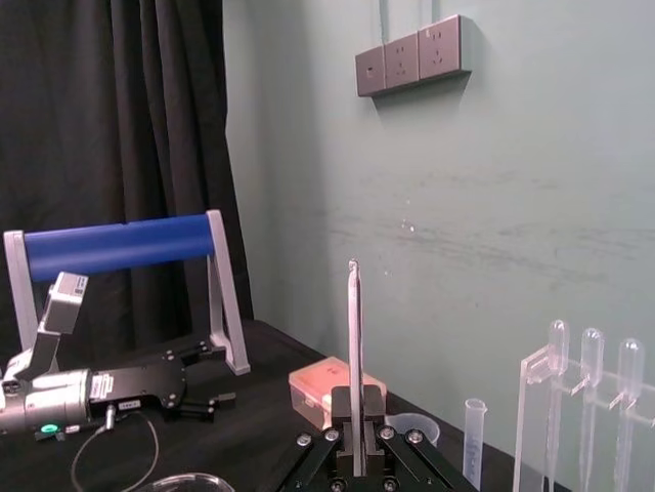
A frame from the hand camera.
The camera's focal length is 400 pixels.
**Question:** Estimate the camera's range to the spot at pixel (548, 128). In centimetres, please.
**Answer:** 61.7

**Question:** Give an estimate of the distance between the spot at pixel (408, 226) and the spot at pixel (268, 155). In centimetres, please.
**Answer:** 62.1

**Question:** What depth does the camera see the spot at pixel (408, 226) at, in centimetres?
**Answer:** 88.0

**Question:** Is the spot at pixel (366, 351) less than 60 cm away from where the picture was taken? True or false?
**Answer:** false

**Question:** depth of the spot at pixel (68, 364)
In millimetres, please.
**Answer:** 1164

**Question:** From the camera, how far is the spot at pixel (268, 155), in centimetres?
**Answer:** 130.6

